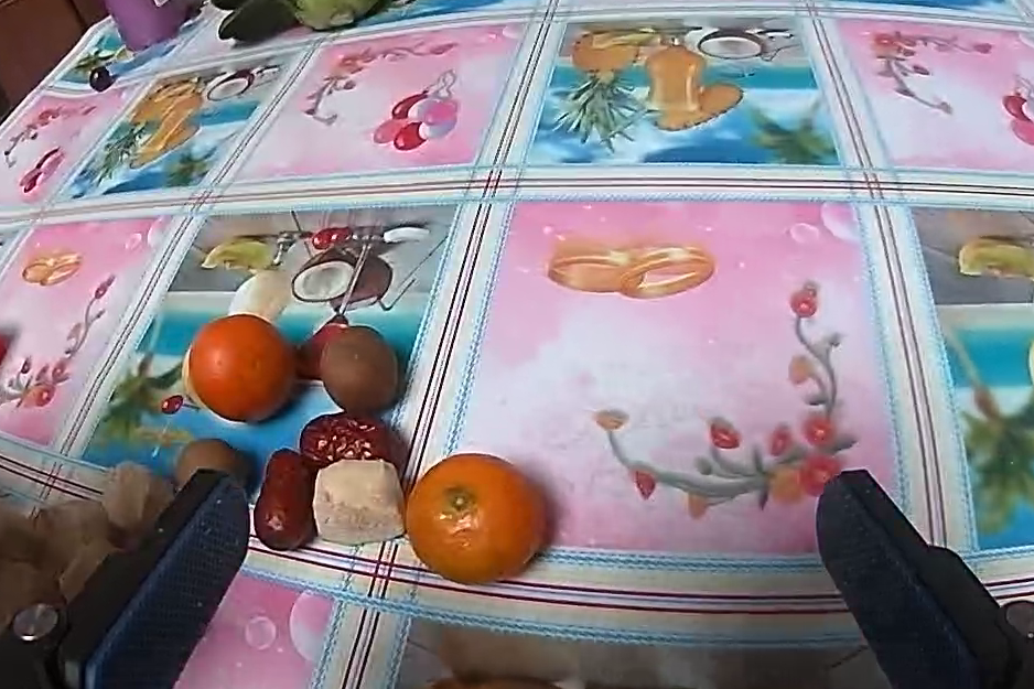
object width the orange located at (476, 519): 3.2cm
